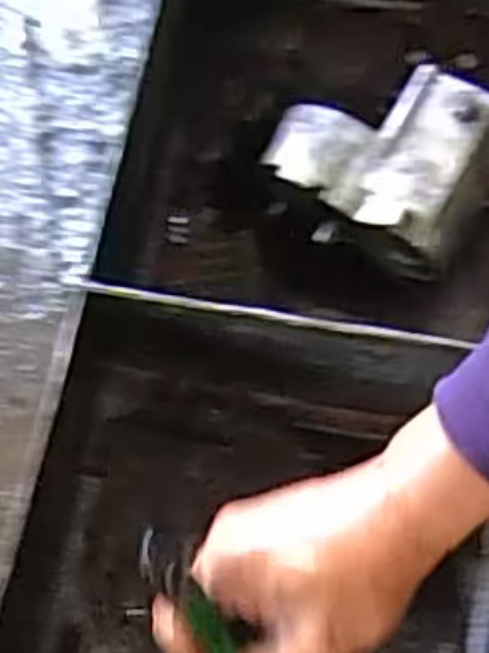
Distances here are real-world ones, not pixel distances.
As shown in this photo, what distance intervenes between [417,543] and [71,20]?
0.55 metres

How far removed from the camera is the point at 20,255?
74.0 cm

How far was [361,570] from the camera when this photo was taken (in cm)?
42.2

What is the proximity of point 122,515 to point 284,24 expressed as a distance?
0.38m

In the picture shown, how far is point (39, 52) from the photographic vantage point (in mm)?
812

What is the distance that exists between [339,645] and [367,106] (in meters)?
0.47

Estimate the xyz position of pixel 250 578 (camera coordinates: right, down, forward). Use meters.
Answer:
(0.003, 0.108, 0.431)

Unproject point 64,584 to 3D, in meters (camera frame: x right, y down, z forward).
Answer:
(-0.109, 0.157, 0.611)

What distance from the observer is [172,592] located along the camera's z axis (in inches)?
16.64

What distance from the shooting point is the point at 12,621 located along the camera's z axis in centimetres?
60.0

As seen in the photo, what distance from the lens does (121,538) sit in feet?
2.05

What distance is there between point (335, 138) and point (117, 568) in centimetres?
30.1

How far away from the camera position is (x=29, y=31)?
81.8cm

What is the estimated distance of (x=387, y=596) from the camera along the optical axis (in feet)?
1.41

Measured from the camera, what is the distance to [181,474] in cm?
64.9

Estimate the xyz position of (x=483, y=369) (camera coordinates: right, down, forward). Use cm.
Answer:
(9.6, 1.8, 41.6)
